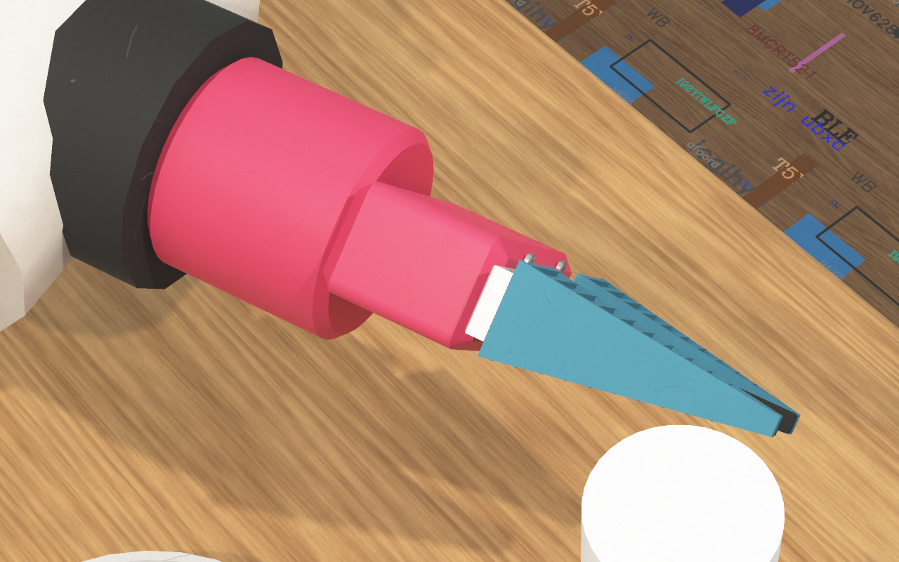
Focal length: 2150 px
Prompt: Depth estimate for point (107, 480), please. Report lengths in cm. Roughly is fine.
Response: 68

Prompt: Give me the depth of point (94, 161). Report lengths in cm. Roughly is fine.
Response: 56

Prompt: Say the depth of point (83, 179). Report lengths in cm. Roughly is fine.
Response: 56

